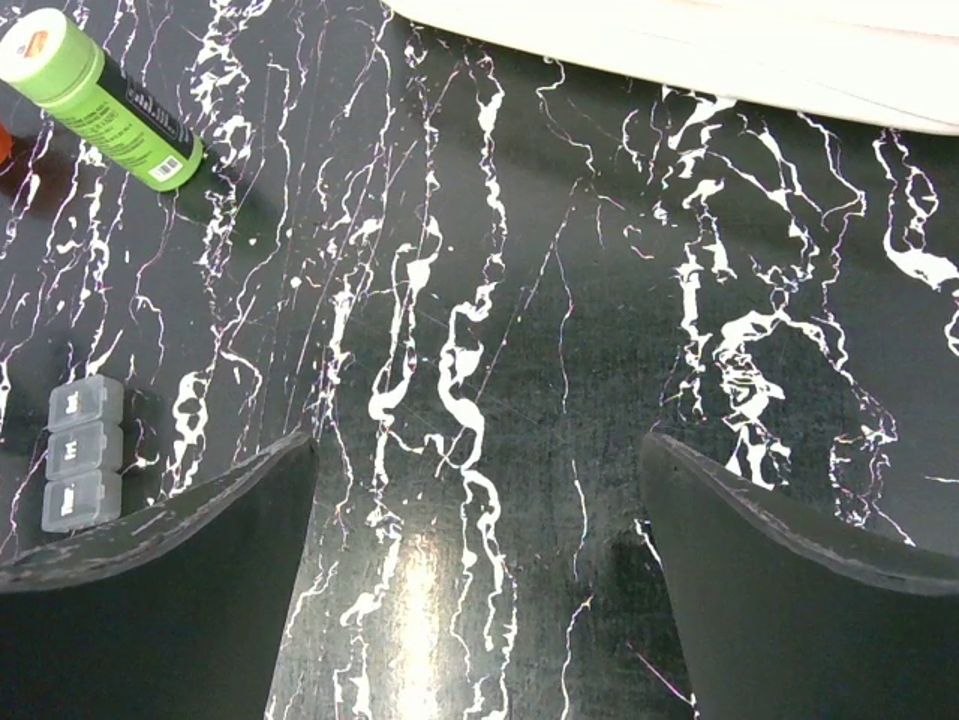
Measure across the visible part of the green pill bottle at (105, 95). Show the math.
Physical span ≈ 4.5 cm
Endpoints: (78, 133), (122, 72)
Span in pixels = √((122 − 78)² + (133 − 72)²) = 75 px
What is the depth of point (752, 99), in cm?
29.5
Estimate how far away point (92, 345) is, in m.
0.384
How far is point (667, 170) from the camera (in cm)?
30.8
